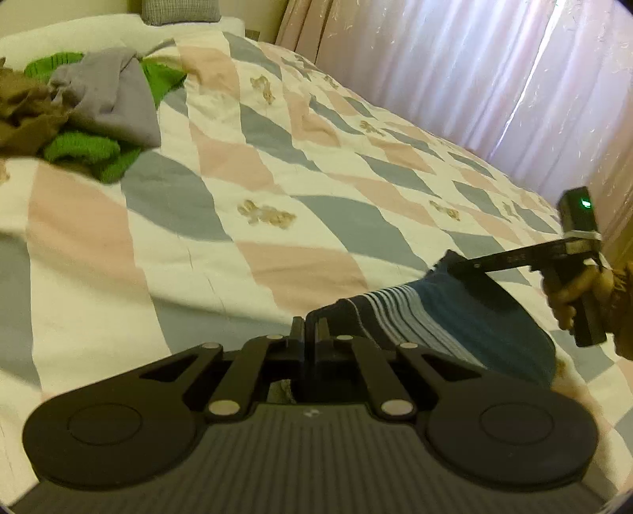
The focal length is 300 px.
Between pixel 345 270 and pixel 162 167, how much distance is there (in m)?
0.278

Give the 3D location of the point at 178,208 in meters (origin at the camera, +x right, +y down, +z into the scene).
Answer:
(-0.164, -0.055, 0.333)

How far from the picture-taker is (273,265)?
1.039 ft

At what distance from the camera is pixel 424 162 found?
0.715 meters

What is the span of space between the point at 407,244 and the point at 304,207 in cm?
15.8

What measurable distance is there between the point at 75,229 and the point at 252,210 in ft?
0.734

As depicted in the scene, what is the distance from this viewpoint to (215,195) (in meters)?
0.374

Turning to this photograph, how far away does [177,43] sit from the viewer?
0.498 m

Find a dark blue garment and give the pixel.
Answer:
(455, 316)

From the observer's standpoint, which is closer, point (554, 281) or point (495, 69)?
point (554, 281)

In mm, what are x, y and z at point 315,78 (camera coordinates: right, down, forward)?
(11, -579, 857)

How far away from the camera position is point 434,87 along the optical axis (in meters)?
1.354

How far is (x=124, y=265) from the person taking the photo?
0.769 ft

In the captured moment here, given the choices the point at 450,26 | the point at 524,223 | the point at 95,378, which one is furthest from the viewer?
the point at 450,26

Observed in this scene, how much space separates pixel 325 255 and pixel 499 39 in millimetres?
1668

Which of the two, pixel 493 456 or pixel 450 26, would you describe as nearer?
pixel 493 456

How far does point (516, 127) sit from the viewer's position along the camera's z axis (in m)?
1.262

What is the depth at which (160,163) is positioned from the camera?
1.162 feet
